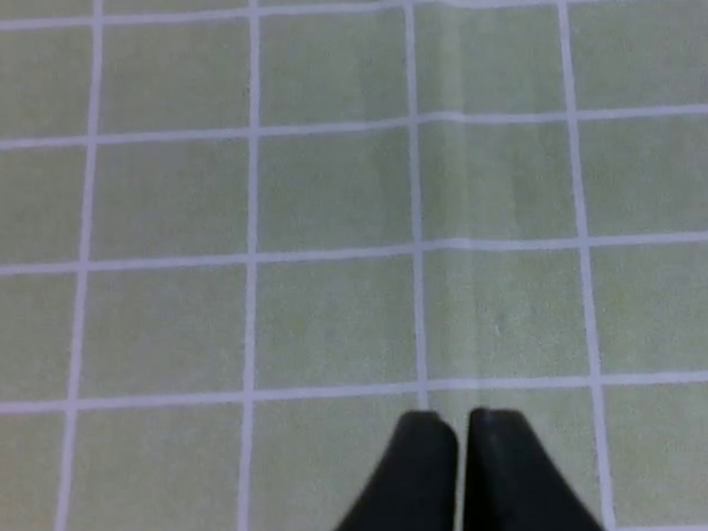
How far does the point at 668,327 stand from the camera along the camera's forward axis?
0.275 meters

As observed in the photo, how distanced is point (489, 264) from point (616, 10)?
88mm

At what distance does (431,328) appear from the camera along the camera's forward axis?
0.284 m

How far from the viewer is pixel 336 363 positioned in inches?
11.19

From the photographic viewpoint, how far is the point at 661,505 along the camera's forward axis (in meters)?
0.264

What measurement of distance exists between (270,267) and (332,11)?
0.270 feet

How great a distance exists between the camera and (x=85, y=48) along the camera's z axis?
12.63 inches

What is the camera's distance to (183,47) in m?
0.317

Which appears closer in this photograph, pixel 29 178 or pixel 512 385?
pixel 512 385

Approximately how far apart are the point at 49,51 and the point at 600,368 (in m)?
0.190

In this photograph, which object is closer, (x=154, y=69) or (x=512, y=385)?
(x=512, y=385)

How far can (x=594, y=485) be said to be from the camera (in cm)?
26.7

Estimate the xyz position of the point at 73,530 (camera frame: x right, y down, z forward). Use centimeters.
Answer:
(-7.3, 6.9, 28.1)

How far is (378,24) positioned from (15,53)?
0.365 ft

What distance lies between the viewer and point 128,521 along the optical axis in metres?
0.280

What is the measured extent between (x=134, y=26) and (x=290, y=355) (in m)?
0.115

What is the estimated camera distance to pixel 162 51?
0.317 meters

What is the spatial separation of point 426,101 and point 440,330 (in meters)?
0.069

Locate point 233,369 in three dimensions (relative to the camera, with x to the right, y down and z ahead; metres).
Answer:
(-0.033, 0.028, 0.287)

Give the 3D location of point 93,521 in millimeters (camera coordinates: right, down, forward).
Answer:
(-68, 67, 281)
